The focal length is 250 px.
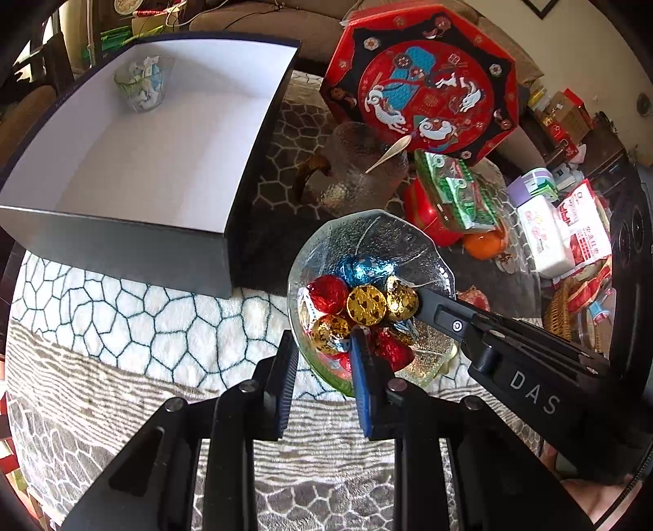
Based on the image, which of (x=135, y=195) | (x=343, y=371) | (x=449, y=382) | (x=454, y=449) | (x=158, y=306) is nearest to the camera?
(x=454, y=449)

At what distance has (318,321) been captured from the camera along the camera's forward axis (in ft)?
0.391

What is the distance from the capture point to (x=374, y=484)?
0.184 meters

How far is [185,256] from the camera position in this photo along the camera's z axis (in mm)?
128

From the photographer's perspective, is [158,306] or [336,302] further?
[158,306]

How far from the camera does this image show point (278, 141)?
297 millimetres

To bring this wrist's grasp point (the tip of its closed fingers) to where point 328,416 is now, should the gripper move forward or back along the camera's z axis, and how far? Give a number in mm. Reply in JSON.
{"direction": "forward", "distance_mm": 71}

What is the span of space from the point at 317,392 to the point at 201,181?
0.805 feet

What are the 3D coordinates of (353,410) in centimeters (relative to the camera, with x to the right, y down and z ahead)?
(2.5, 12.7, 21.0)

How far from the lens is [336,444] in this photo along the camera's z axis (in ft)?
0.633

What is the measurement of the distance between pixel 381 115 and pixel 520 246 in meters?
0.404

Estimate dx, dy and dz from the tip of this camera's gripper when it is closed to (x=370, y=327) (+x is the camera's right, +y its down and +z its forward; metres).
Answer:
(0.023, -0.007, -0.004)

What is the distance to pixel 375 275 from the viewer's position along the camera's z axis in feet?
0.433

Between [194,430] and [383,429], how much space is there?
5.9 centimetres

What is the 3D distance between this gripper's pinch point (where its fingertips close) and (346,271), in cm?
3.8

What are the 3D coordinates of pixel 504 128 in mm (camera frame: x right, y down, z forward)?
(238, -195, 230)

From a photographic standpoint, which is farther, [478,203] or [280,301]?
[478,203]

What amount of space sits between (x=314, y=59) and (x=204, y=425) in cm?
103.0

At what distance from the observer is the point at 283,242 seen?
0.816 feet

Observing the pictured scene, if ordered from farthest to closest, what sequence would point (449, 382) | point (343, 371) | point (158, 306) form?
point (449, 382), point (158, 306), point (343, 371)

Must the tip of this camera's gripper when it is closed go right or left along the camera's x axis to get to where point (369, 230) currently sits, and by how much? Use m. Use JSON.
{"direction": "right", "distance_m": 0.023}

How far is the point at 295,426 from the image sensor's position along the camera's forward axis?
18.9cm

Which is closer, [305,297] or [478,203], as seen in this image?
[305,297]

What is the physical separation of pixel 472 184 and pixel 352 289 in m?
0.239

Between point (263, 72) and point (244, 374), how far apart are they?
1.266 ft

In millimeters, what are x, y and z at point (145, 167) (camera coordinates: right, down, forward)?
(-212, -125, 222)

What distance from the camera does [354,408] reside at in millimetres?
211
